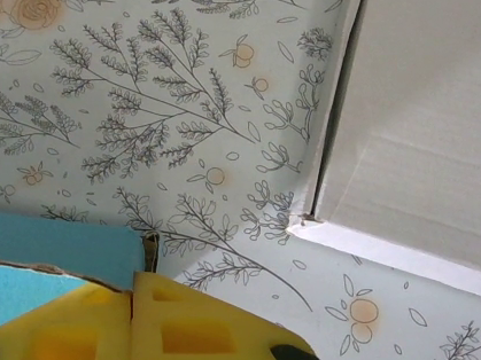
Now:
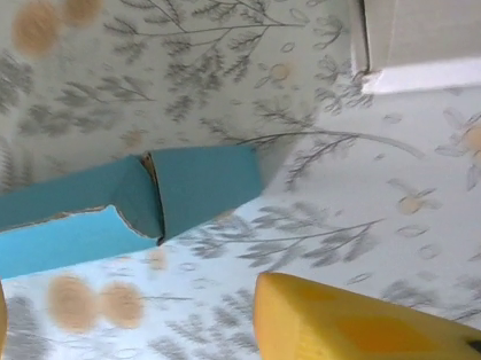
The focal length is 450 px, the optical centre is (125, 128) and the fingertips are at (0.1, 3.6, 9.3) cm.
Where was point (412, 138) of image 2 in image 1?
[310, 289]
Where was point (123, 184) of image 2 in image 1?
[129, 258]
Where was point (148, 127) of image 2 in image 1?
[56, 172]
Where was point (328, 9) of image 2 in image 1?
[281, 139]
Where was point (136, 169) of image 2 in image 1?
[140, 246]
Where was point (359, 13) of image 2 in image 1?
[320, 159]
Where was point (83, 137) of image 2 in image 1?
out of view
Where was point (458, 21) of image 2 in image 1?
[399, 206]
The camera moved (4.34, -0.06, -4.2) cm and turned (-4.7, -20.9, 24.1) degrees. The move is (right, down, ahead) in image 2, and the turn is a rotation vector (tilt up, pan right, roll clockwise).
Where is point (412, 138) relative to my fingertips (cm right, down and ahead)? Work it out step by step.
Match in image 1: (310, 289)
Lens distortion: small
With the camera's turn undone = (310, 289) rotated by (4.7, 20.9, -24.1) degrees = (599, 137)
Disparity in x = 599 − 412 = 187 px
Pixels from centre = 599 − 125 = 474 px
Depth = (focal length × move right − pixels from centre × move ahead) / disparity = (450 × 4.34 − 474 × (-4.2)) / 187 = (1953 − (-1990.8)) / 187 = 3943.8 / 187 = 21.1 cm
Right of the camera ≈ 13.7 cm
Down from the camera ≈ 0.5 cm
Offset = (right, down, depth) − fingertips = (13.7, 0.5, 21.1) − (0.1, 3.6, 9.3) = (13.6, -3.1, 11.8) cm
Would the fingertips close on that exact spot? no
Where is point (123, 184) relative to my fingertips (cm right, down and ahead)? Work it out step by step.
Match in image 1: (129, 258)
Lens distortion: small
With the camera's turn undone = (129, 258) rotated by (4.7, 20.9, -24.1) degrees = (346, 180)
Disparity in x = 346 − 123 = 223 px
Pixels from centre = 346 − 125 = 221 px
Depth = (focal length × move right − pixels from centre × move ahead) / disparity = (450 × 4.34 − 221 × (-4.2)) / 223 = (1953 − (-928.2)) / 223 = 2881.2 / 223 = 12.9 cm
Right of the camera = (x − centre x) × depth / focal length = (123 − 125) × 12.9 / 450 = -0.1 cm
Down from the camera = (y − centre y) × depth / focal length = (184 − 128) × 12.9 / 450 = 1.6 cm
Offset = (right, down, depth) − fingertips = (-0.1, 1.6, 12.9) − (0.1, 3.6, 9.3) = (-0.2, -2.0, 3.6) cm
Would the fingertips close on that exact spot? no
